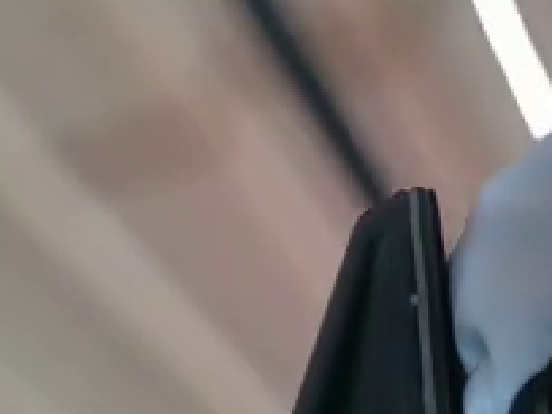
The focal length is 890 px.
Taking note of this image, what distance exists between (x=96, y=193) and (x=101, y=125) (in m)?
0.070

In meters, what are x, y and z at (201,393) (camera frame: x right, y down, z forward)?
(-0.086, 0.219, 1.044)

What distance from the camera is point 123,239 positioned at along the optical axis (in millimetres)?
869

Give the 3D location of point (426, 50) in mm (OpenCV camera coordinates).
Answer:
(126, -131, 739)

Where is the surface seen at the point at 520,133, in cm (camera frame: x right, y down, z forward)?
(22.0, -6.6, 78.3)

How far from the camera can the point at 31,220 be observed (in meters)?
0.878

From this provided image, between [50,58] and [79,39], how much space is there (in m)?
0.029

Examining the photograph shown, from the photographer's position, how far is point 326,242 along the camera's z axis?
88.0cm

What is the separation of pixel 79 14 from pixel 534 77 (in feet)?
1.227

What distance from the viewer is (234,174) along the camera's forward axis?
840 mm

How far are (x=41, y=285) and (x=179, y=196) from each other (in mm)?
192

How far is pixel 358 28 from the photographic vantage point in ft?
2.428

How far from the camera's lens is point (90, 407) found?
104.1 cm

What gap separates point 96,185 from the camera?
32.55 inches

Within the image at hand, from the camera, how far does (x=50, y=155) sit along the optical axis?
804 millimetres

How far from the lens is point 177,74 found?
2.533 feet
